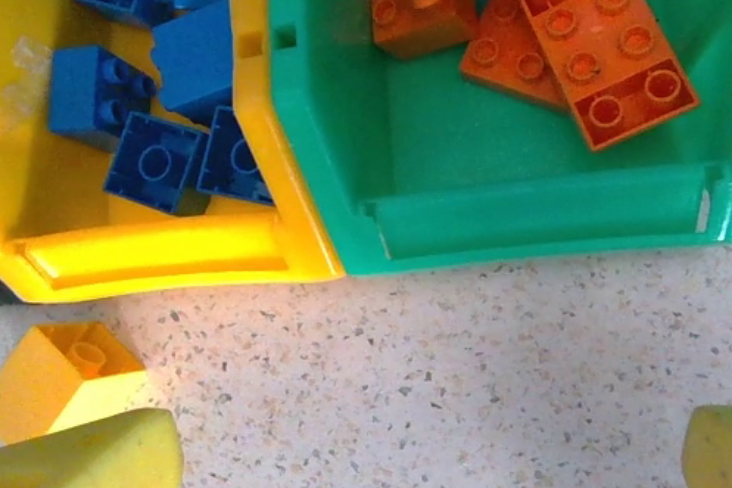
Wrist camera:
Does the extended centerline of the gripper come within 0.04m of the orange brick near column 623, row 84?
No.
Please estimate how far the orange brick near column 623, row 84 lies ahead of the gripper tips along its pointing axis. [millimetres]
Approx. 97mm.
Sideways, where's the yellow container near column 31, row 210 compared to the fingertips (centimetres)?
13.8cm to the left, roughly.
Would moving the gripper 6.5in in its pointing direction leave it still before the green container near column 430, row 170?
No.
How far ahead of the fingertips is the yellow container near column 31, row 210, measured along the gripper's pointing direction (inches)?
Close to 4.4in.
